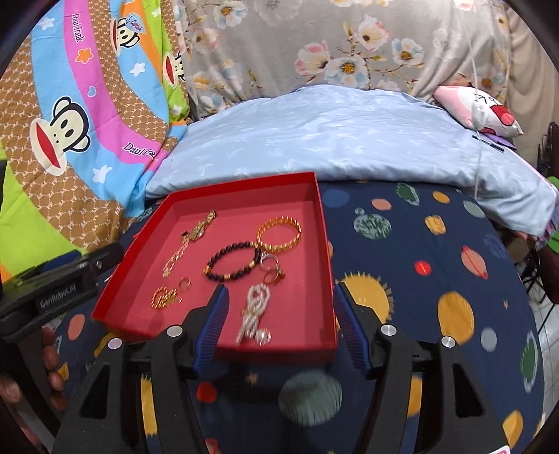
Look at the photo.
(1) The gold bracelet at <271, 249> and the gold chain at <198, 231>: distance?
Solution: 12.1cm.
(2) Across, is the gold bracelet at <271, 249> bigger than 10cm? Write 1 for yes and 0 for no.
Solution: 0
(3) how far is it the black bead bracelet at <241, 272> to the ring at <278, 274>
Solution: 4.2cm.
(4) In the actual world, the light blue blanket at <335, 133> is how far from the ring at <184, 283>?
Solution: 45.2cm.
